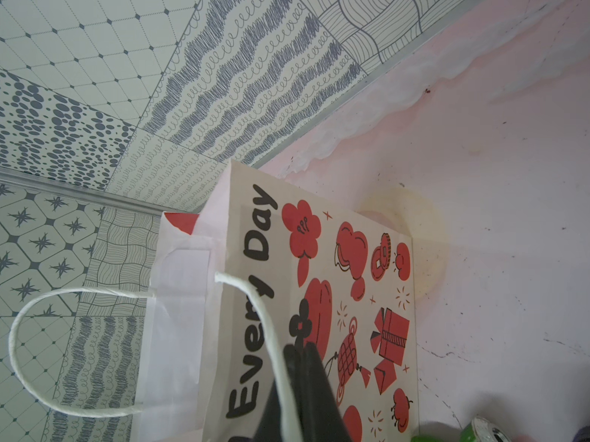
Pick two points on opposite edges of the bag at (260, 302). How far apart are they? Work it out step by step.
Real span ≈ 27.8 cm
Opposite edges: (147, 302), (414, 302)
Span in pixels = 414 - 147 = 267 px
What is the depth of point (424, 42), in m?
0.383
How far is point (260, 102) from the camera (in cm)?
50.6
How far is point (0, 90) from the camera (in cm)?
45.8
